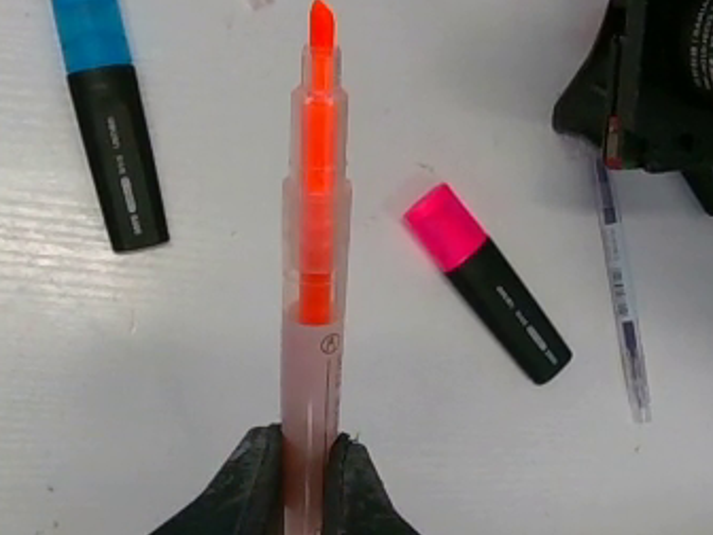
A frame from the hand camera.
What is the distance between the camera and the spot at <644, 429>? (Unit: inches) approximately 16.5 in
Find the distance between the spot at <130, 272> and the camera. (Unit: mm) approximately 352 mm
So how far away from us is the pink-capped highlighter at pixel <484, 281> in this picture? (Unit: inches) approximately 15.0 in
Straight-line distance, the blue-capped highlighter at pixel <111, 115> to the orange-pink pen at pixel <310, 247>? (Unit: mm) approximately 243 mm
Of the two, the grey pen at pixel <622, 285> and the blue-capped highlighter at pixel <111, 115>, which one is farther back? the grey pen
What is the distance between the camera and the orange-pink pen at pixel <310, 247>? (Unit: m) approximately 0.122 m
